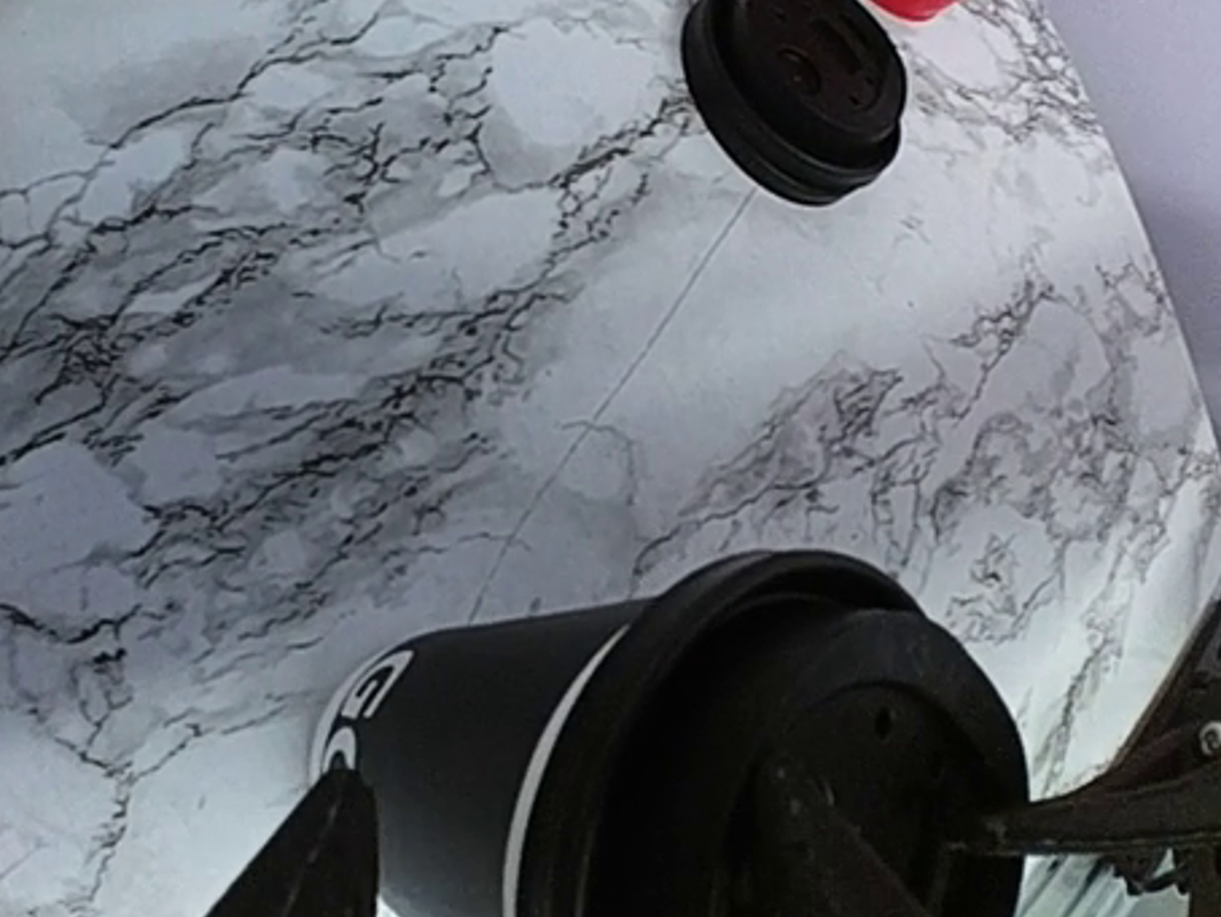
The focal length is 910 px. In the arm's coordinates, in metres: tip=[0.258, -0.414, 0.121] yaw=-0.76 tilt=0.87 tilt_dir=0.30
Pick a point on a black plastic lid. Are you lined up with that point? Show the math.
Black plastic lid: at (794, 73)
Spot straight below the gripper: (560, 807)
Gap right in the image ≈ 0.142 m
Gap up in the image ≈ 0.190 m
Image right, in the arm's axes = (cos(yaw), sin(yaw)) = (cos(-0.76), sin(-0.76)) = (0.725, -0.689)
Image up, in the arm's axes = (-sin(yaw), cos(yaw)) = (0.689, 0.725)
Move = gap right × image right + gap up × image up = 0.142 × (0.725, -0.689) + 0.190 × (0.689, 0.725) = (0.234, 0.040) m
Target = tip + move = (0.258, -0.414) + (0.234, 0.040) = (0.492, -0.374) m
Distance to move = √(0.234² + 0.040²) = 0.237 m
Lined up (within 0.02 m)? 0.237 ≥ 0.02, so no
